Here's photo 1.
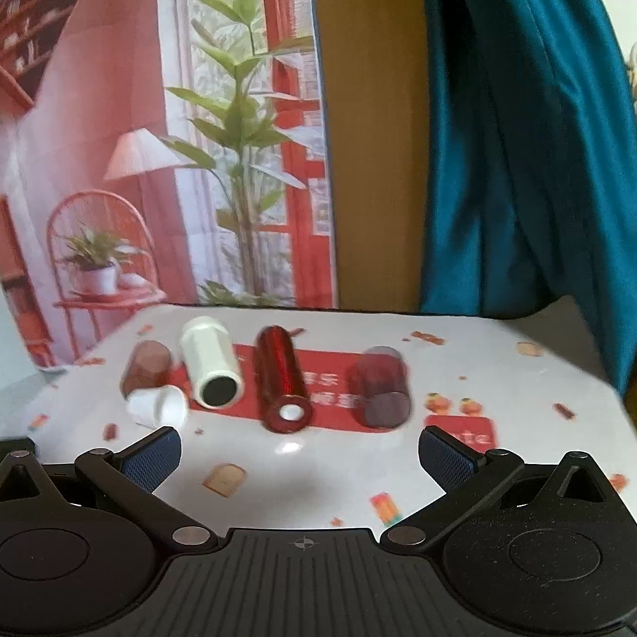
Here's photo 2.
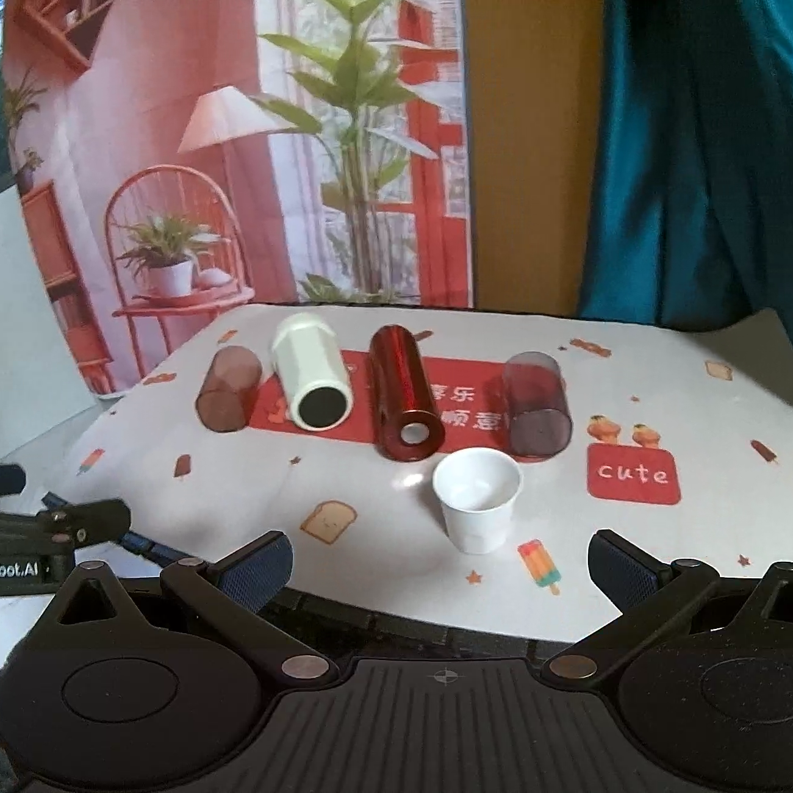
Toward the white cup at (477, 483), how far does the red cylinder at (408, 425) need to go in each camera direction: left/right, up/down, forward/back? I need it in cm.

5.9 to the right, then 4.7 down, then 6.2 back

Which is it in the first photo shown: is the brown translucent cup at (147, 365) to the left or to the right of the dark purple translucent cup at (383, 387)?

left

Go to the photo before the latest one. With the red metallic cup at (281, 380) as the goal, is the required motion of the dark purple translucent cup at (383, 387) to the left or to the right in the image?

left

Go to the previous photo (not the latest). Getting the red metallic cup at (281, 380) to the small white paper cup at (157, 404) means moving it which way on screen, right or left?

left

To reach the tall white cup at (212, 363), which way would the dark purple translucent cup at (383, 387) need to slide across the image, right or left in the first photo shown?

left

